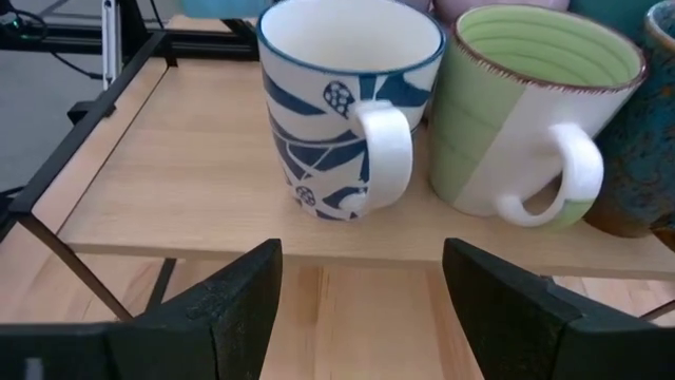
If the wrist camera were aimed at the patterned mug located at (338, 116), which way should it pan to aim at the green mug located at (538, 116), right or left?
Answer:
right
A speaker who always confuses left and right asks for 'the left one' of the green mug located at (538, 116) and the patterned mug located at (338, 116) in this picture. Which do they actually want, the green mug located at (538, 116) or the patterned mug located at (338, 116)?
Answer:
the green mug
